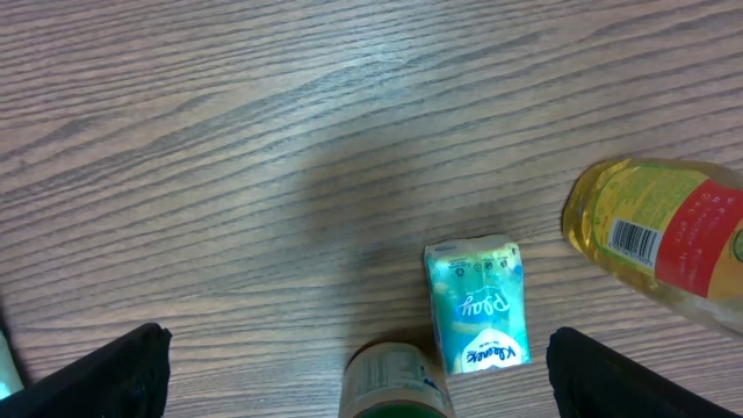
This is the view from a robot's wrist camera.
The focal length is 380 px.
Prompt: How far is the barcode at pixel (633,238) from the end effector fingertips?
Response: 0.143 meters

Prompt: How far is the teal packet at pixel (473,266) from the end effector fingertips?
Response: 0.123 meters

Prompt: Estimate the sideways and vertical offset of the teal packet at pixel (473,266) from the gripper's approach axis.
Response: right 0.056 meters / down 0.043 meters

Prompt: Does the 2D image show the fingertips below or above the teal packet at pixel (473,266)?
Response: below

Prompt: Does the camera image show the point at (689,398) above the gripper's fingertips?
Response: no

